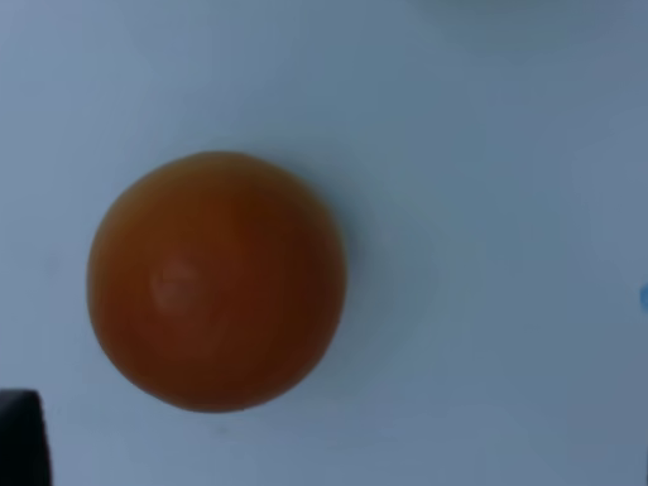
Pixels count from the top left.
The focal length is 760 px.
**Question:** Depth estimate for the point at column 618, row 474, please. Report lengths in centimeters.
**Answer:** 24.3 centimeters.

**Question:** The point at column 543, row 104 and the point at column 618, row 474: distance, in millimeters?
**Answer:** 118 millimeters.

